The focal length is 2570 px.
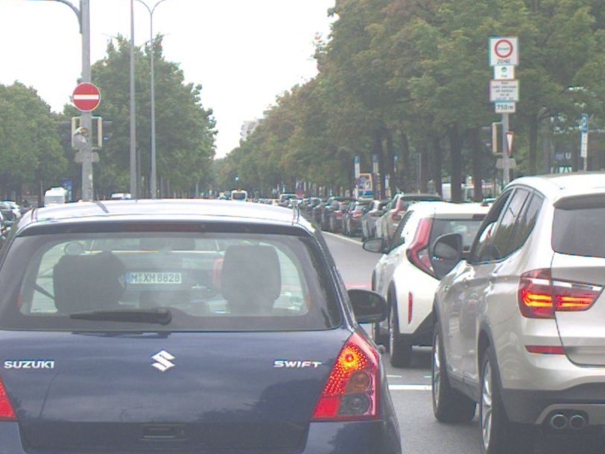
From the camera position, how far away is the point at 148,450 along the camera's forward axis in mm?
8506

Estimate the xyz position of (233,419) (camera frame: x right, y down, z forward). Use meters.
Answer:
(-0.23, 0.63, 8.52)

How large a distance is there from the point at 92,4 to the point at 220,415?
148 ft

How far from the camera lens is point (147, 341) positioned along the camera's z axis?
27.9 ft

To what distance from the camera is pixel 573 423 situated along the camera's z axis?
13.5 meters

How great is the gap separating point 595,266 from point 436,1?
60553mm

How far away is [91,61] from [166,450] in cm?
4501

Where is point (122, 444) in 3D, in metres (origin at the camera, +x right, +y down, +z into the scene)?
(-0.59, 0.72, 8.48)

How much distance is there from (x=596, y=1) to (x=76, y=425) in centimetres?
5826

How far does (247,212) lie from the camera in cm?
955

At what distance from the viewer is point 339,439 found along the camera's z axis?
8610 millimetres

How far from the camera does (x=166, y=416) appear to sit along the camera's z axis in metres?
8.51

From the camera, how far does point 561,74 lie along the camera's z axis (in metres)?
65.1

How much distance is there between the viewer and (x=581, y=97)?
2583 inches

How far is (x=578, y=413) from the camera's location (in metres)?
13.5

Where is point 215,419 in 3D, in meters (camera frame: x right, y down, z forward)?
(-0.29, 0.63, 8.51)
